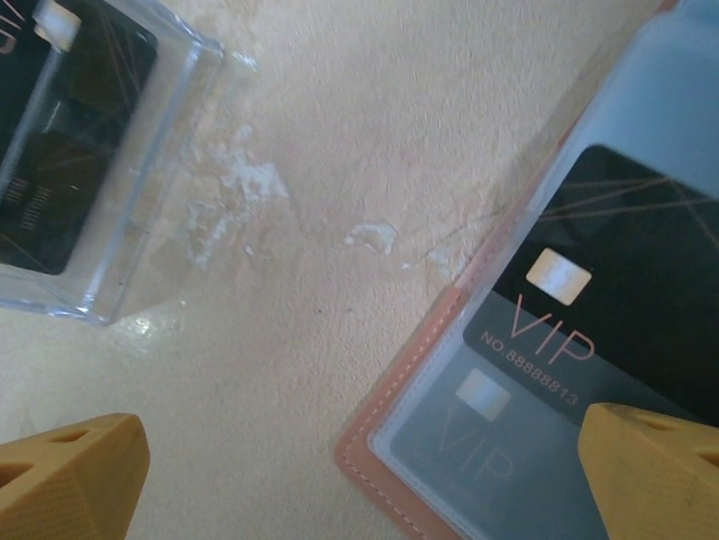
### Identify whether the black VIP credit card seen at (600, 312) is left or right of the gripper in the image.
right

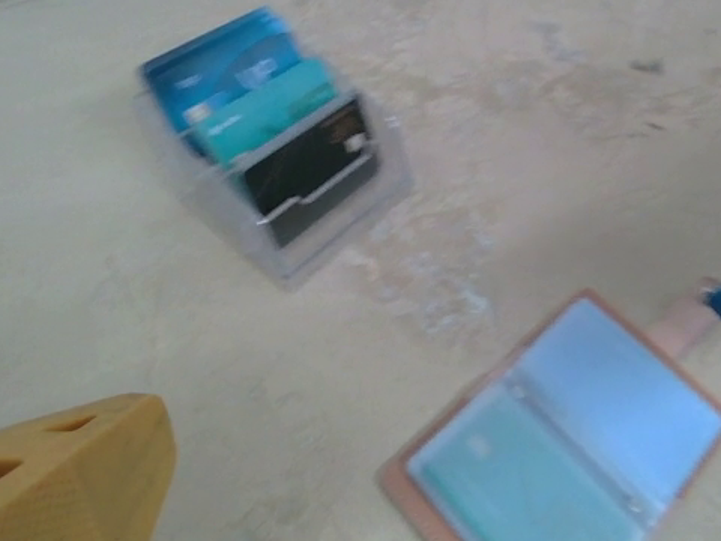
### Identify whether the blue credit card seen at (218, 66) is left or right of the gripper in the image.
left

